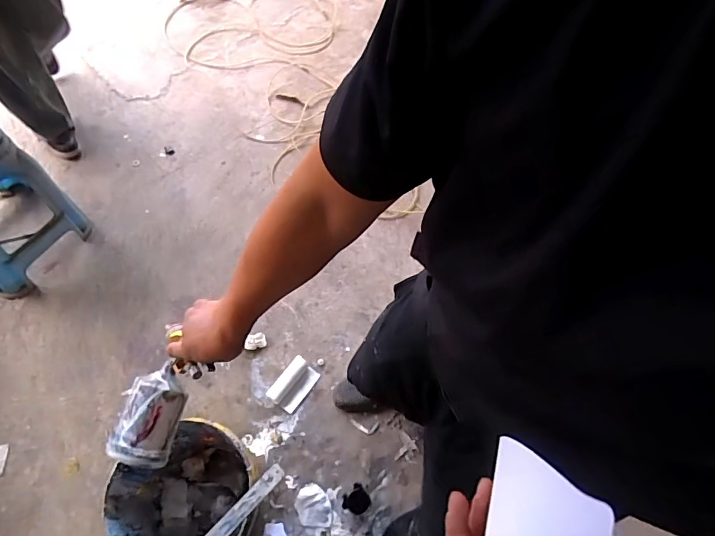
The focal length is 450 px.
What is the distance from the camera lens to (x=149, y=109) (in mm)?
1867

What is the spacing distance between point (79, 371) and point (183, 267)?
17.73 inches

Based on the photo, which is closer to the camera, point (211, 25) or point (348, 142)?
point (348, 142)

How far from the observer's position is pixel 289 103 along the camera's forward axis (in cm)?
194.3

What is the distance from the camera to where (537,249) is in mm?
253

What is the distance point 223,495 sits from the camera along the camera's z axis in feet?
3.634

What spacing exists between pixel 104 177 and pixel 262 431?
1.137 m

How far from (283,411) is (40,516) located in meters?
0.710

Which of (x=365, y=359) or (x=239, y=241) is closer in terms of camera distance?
(x=365, y=359)

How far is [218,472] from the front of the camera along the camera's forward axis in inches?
43.79

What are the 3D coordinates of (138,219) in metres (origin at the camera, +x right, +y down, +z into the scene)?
(-0.829, -0.182, 1.622)

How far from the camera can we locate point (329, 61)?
2118 millimetres

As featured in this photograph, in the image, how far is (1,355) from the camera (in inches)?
52.66

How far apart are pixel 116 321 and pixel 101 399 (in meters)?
0.248

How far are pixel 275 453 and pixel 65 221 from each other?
1033 millimetres

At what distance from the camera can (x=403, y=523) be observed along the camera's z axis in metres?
1.081

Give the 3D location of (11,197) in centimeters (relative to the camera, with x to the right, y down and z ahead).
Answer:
(-129.0, -26.2, 156.2)

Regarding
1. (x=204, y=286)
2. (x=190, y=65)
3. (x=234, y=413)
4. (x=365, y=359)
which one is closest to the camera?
(x=365, y=359)

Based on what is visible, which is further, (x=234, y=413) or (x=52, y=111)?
(x=52, y=111)

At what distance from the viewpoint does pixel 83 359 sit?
4.412 feet

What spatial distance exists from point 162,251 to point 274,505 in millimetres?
910

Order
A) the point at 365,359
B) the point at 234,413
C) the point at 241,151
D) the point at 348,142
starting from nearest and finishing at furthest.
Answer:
the point at 348,142 → the point at 365,359 → the point at 234,413 → the point at 241,151

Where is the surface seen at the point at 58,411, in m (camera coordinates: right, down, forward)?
(-0.902, 0.431, 1.275)
